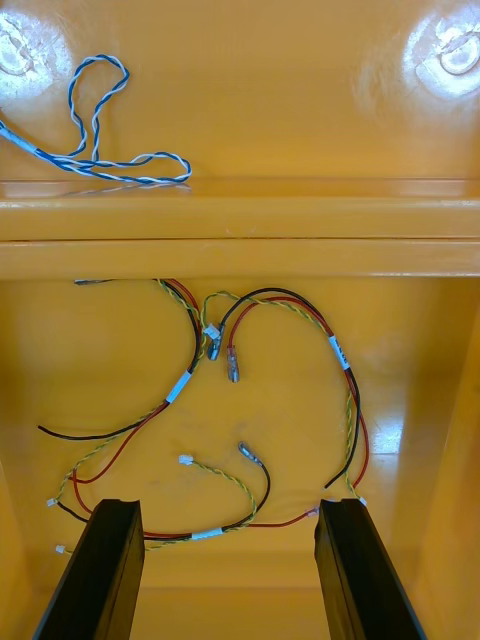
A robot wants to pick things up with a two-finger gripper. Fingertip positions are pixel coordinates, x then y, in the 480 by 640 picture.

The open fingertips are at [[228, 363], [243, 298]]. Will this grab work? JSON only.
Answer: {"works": false, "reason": "slips"}

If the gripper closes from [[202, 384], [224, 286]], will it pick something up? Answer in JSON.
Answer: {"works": true}

